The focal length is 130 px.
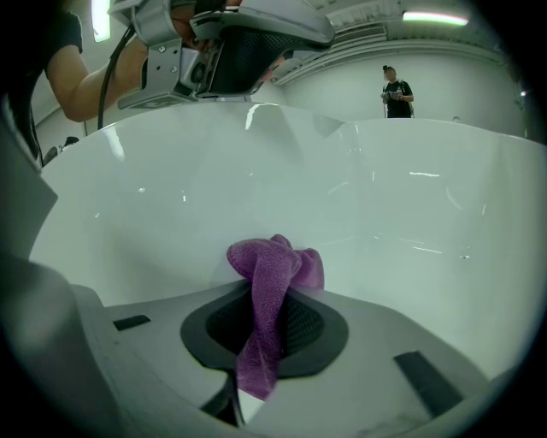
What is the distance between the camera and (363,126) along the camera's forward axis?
0.38m

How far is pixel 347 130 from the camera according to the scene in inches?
16.36

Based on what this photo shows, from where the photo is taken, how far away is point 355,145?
0.42 meters

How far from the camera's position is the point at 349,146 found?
41.1 centimetres

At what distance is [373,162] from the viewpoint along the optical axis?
403 millimetres

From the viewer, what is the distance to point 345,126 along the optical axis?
415 millimetres

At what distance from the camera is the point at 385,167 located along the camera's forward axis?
14.80 inches

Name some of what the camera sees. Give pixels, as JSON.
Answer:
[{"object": "purple cloth", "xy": [272, 281]}]
